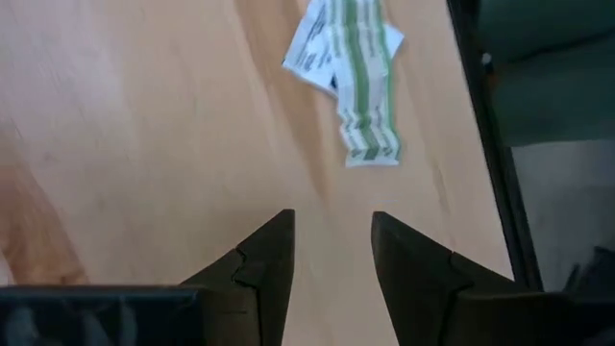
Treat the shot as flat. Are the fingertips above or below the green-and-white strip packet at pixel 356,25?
below

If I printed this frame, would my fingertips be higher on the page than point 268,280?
yes

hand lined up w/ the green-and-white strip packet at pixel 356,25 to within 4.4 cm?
no

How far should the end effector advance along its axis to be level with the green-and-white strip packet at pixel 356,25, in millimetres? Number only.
68

